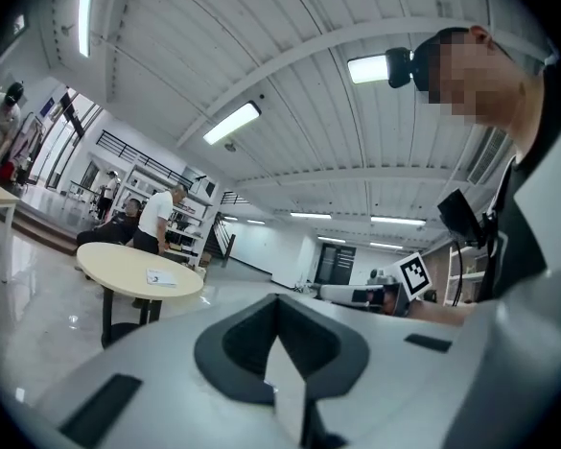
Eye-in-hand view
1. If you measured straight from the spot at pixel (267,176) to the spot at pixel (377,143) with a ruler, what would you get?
2.3 meters
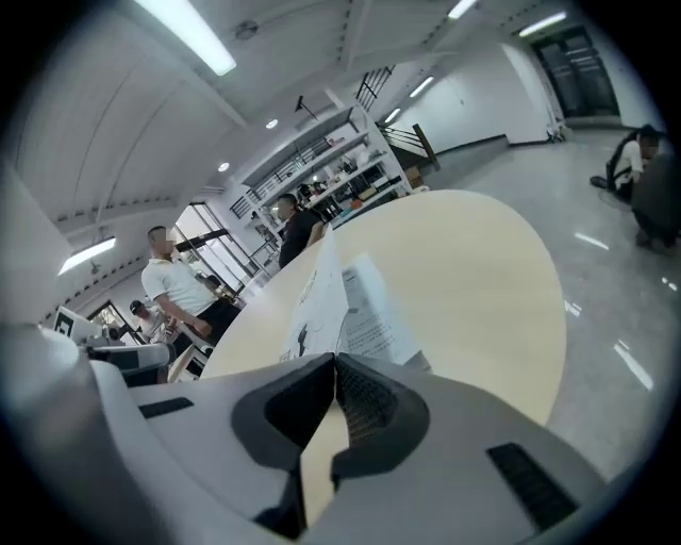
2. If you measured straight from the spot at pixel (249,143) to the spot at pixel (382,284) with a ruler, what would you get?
8.2 meters
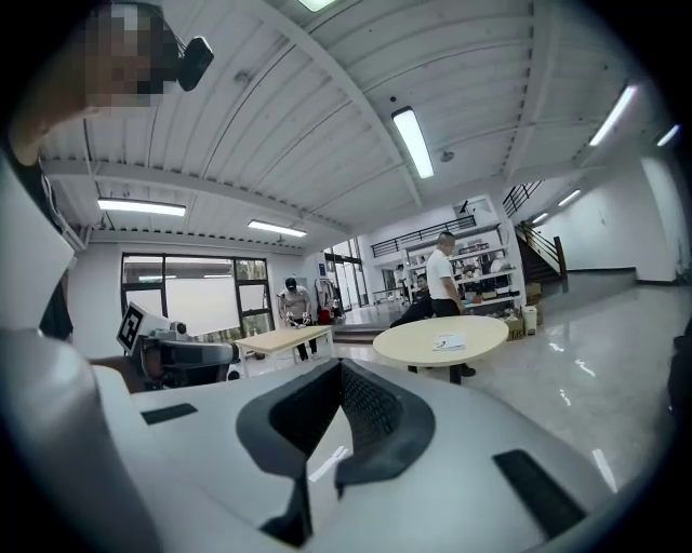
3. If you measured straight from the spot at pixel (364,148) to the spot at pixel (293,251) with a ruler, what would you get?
3.7 meters
